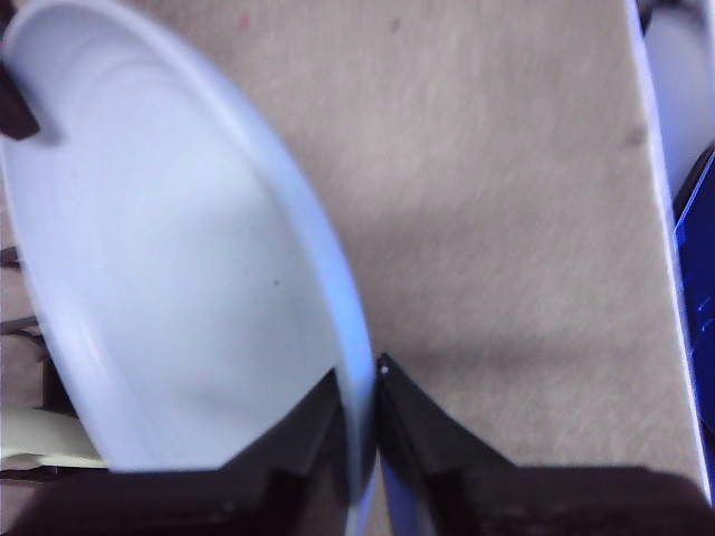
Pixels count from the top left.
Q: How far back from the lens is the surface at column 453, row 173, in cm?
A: approx. 29.9 cm
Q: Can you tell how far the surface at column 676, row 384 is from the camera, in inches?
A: approx. 9.4 in
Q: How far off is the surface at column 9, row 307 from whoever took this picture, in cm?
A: approx. 42.0 cm
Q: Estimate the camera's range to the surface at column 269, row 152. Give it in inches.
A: approx. 4.9 in
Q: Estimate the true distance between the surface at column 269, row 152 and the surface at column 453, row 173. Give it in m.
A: approx. 0.192 m
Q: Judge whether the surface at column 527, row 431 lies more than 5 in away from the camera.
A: yes
